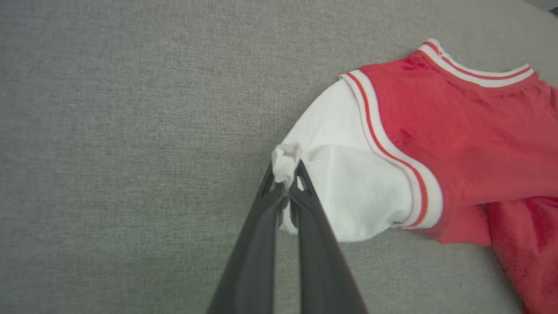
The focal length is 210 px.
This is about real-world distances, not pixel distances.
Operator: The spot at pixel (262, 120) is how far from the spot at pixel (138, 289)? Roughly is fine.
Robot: Roughly 12 cm
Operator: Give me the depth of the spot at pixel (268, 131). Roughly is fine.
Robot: Roughly 14 cm
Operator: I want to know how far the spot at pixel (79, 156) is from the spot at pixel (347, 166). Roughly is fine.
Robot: Roughly 15 cm
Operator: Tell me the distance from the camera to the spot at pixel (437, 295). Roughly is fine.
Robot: Roughly 16 cm
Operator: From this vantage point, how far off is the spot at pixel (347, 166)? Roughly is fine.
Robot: Roughly 13 cm
